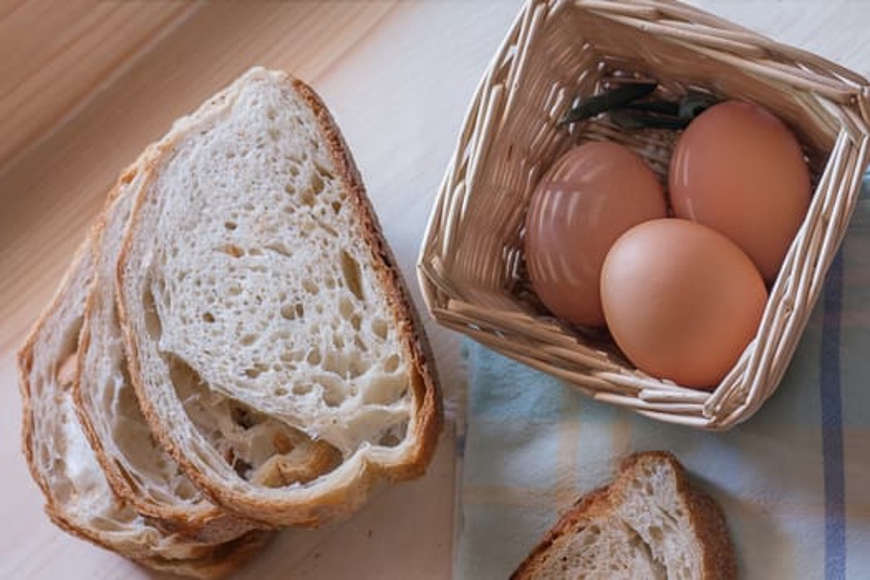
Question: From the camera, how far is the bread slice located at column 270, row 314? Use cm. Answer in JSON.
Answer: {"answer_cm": 55.0}

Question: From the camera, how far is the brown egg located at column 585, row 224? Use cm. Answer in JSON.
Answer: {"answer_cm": 51.4}

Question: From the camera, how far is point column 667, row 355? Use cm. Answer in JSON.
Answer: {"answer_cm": 49.3}

